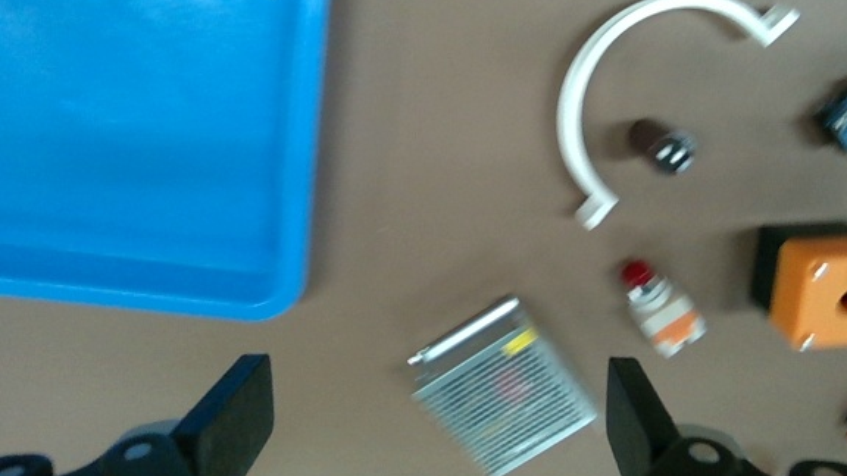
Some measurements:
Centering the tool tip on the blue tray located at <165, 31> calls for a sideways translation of 19.2 cm to the left.
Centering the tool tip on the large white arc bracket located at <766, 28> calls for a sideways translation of 20.2 cm to the right.
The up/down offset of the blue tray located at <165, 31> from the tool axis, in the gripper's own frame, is 13.7 cm up.
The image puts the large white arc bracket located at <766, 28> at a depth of 37.2 cm.
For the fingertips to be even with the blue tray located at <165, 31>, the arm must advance 21.8 cm.
